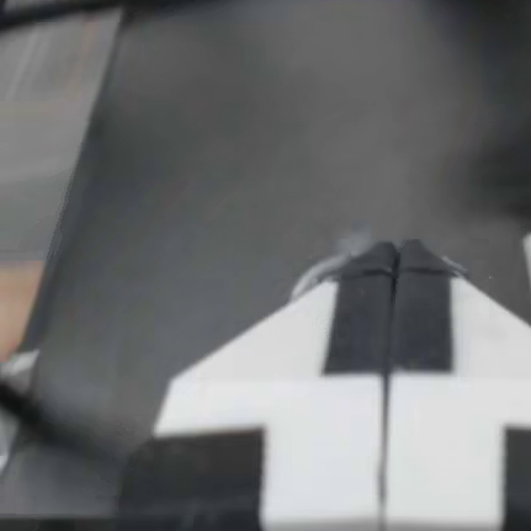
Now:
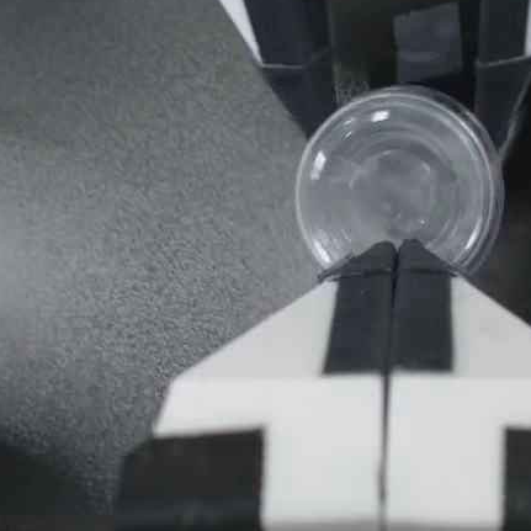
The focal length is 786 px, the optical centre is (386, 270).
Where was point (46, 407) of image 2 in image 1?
[144, 403]
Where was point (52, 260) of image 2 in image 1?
[155, 335]
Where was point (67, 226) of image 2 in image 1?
[166, 319]
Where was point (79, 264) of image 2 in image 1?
[170, 337]
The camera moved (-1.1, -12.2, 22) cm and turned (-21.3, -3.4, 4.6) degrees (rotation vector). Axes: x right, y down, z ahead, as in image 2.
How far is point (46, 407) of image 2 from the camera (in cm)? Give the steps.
Match in image 1: (144, 403)
Lens distortion: small
Without the rotation = (144, 403) rotated by (21.3, 3.4, -4.6) degrees = (194, 125)
Disparity in y = 125 - 407 = -282 px
Pixels from centre = 125 - 270 = -145 px
Depth = (focal length × move down - pixels from centre × move ahead) / disparity = (786 × (-12.2) - (-145) × 22) / (-282) = (-9589.2 - (-3190)) / (-282) = -6399.2 / (-282) = 22.7 cm
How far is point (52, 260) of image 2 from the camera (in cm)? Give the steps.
Match in image 1: (155, 335)
Lens distortion: small
Without the rotation = (155, 335) rotated by (21.3, 3.4, -4.6) degrees = (192, 55)
Disparity in y = 55 - 260 = -205 px
Pixels from centre = 55 - 270 = -215 px
Depth = (focal length × move down - pixels from centre × move ahead) / disparity = (786 × (-12.2) - (-215) × 22) / (-205) = (-9589.2 - (-4730)) / (-205) = -4859.2 / (-205) = 23.7 cm
